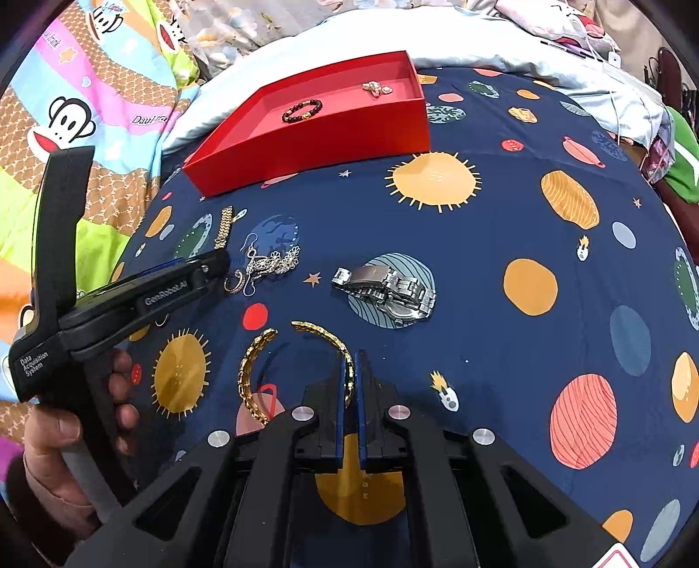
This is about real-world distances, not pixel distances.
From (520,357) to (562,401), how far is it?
34 millimetres

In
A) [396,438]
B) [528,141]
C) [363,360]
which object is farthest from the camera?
[528,141]

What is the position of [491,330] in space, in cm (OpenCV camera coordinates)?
(7.1, 1.8, 12.3)

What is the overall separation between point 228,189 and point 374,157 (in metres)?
0.154

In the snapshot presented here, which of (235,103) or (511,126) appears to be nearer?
(511,126)

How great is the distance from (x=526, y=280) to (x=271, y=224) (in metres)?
0.186

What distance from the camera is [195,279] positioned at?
14.7 centimetres

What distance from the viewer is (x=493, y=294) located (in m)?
0.131

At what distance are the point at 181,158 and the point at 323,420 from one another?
597 mm

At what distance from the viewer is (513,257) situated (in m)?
0.137

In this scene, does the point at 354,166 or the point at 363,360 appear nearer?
the point at 363,360

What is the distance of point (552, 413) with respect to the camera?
93mm

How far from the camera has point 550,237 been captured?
0.441 feet

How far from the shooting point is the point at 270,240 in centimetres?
19.7

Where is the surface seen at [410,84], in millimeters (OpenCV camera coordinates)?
(82, -289, 285)

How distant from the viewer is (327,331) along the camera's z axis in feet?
0.489

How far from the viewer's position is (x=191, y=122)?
399mm
